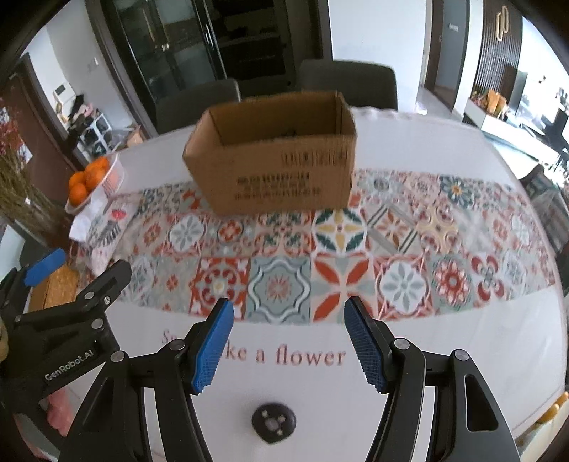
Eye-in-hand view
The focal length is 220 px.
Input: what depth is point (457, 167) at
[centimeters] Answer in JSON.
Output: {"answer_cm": 39.1}
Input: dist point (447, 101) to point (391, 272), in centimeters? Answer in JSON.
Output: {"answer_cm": 352.3}
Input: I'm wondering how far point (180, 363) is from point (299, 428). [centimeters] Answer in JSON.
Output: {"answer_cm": 24.6}
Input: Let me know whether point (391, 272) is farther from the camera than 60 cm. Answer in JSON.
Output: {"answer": false}
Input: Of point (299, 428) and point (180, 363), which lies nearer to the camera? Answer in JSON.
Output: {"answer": "point (180, 363)"}
